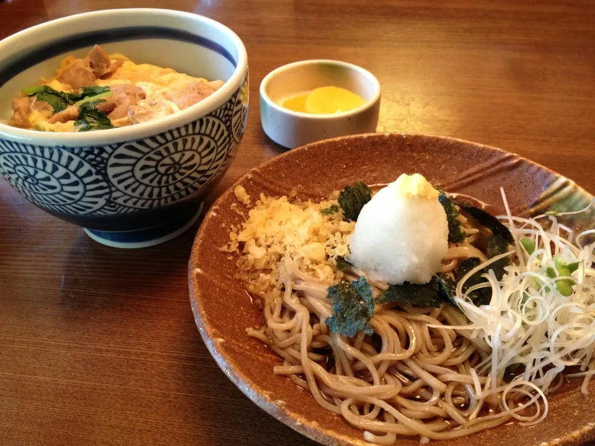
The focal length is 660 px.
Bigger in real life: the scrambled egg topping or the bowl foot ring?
The scrambled egg topping.

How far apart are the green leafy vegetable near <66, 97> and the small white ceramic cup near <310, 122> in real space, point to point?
About 161 mm.

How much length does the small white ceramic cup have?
About 88 mm.

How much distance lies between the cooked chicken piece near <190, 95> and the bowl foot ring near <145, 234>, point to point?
About 88 mm.

